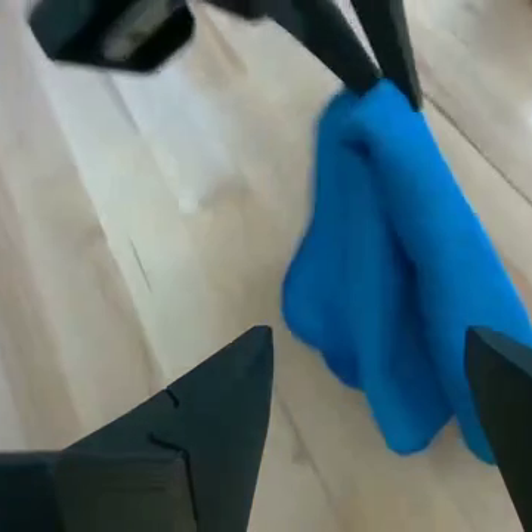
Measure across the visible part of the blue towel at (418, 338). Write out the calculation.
Actual size ≈ 13.4 cm
Edges: (316, 148), (483, 459)
Size in the image = √((483 − 316)² + (459 − 148)²) = 353 px
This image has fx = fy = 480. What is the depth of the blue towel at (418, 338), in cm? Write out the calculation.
Depth = focal length × actual size / size in the image = 480 × 13.4 / 353 = 18.2 cm
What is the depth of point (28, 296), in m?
0.268
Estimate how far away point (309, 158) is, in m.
0.303
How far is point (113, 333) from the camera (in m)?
0.255
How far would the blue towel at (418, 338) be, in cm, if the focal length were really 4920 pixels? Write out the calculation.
Depth = focal length × actual size / size in the image = 4920 × 13.4 / 353 = 186.8 cm
